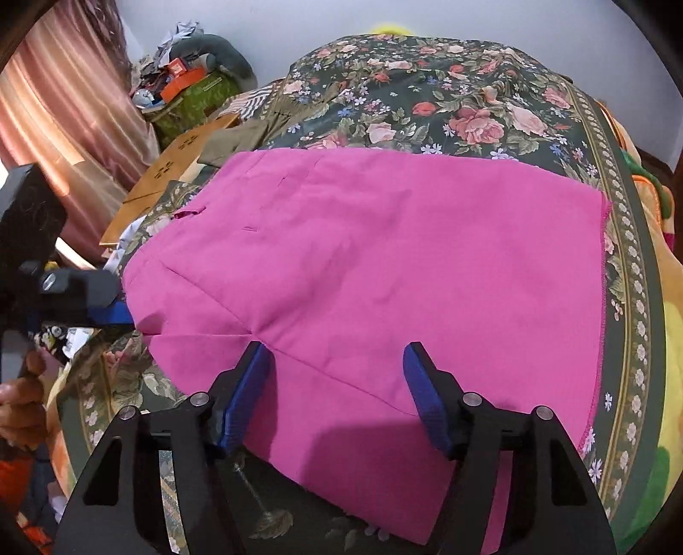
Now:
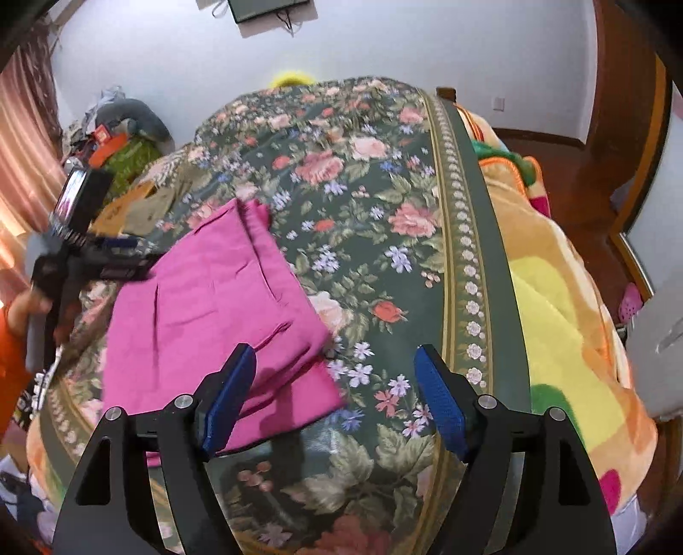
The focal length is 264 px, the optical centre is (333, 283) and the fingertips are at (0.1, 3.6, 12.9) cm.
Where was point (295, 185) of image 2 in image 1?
[448, 140]
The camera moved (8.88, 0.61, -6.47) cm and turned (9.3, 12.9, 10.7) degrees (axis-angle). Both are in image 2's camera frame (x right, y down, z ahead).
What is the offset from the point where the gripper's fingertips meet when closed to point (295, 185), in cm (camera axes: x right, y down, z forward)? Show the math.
Match in image 1: (448, 140)
Lens distortion: too large to triangulate
Depth by eye ≈ 32.8 cm
Right of the camera ≈ -5.1 cm
Down from the camera ≈ -12.8 cm
From the fingertips = (right, down, depth) - fingertips = (-5.1, -12.8, 32.8) - (0.1, 3.6, 12.9) = (-5.2, -16.4, 19.9) cm
Between the fingers? no
